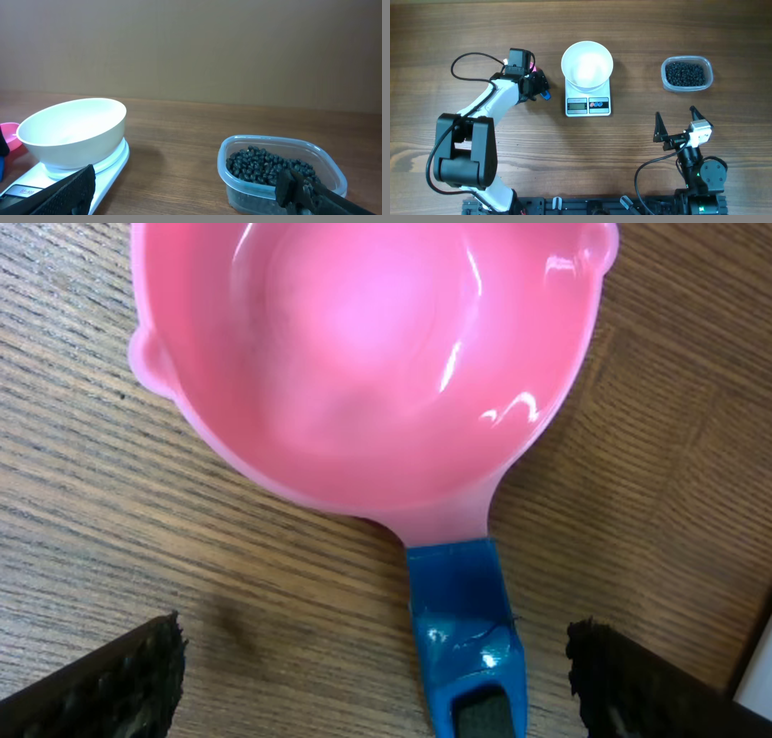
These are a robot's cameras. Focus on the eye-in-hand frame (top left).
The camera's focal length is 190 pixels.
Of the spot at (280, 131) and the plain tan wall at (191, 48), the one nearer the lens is the spot at (280, 131).
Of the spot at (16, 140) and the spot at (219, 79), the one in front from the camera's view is the spot at (16, 140).
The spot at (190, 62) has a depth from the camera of 23.4 inches.
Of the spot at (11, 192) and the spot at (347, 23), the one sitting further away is the spot at (347, 23).
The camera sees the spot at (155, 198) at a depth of 12.0 inches.
